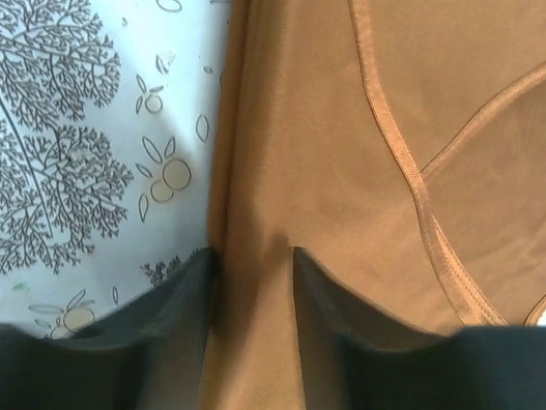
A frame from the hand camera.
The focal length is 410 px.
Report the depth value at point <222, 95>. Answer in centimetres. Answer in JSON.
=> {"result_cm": 13.5}
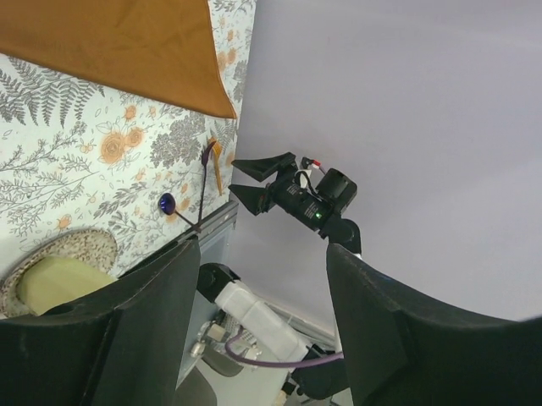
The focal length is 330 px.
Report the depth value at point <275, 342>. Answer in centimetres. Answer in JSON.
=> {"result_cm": 59.4}
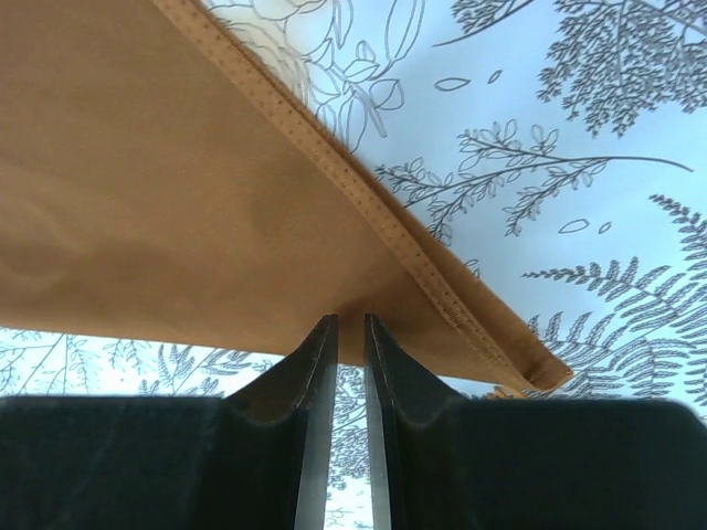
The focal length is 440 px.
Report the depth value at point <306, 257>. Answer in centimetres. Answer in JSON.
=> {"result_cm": 15.3}
